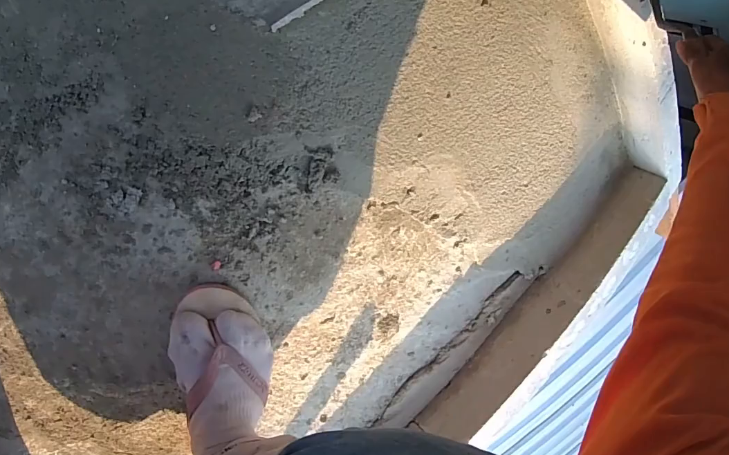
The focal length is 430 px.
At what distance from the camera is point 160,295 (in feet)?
1.20

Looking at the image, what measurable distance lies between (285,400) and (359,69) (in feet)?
1.28

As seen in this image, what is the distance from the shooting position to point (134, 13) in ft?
0.89

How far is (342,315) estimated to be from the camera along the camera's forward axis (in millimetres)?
490

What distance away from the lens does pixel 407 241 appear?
1.638ft

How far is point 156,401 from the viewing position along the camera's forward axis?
0.40 meters

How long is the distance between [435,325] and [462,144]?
25.5cm

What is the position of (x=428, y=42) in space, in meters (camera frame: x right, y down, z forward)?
(0.063, -0.191, 0.403)

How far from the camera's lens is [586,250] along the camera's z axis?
0.61 meters

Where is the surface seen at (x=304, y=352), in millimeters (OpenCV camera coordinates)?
(-71, 146, 482)

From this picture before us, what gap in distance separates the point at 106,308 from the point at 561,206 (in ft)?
2.01

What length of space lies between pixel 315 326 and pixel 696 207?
0.41 meters

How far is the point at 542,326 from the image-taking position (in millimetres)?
583

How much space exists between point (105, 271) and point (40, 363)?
127mm

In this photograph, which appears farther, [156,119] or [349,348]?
[349,348]

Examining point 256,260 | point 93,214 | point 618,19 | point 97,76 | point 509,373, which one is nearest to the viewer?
point 97,76

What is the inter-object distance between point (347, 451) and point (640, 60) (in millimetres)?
605

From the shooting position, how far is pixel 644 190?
617 mm

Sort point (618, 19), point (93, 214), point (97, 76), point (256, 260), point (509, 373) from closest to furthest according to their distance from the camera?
point (97, 76)
point (93, 214)
point (256, 260)
point (618, 19)
point (509, 373)

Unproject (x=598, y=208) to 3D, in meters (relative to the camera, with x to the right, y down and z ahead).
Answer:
(0.395, -0.045, 0.646)

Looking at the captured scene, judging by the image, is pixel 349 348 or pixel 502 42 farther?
pixel 349 348

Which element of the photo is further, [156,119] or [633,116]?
[633,116]

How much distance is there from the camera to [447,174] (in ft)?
1.58
